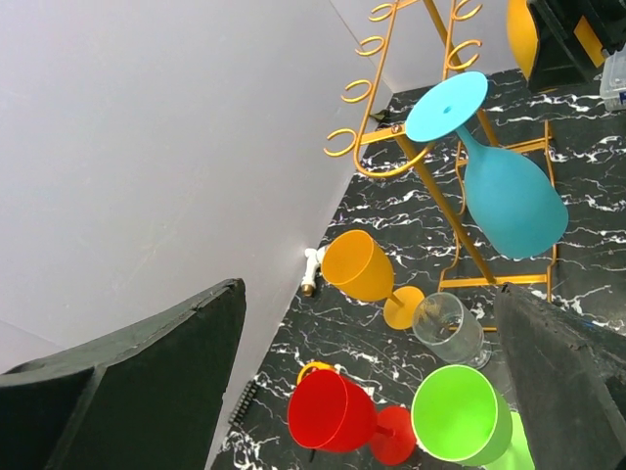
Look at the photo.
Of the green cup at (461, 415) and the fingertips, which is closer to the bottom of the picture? The green cup at (461, 415)
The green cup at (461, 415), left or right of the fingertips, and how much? Right by 9.1 cm
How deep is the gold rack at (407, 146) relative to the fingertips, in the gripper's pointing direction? 21.6 cm
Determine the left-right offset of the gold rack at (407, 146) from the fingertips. Right by 3.1 cm
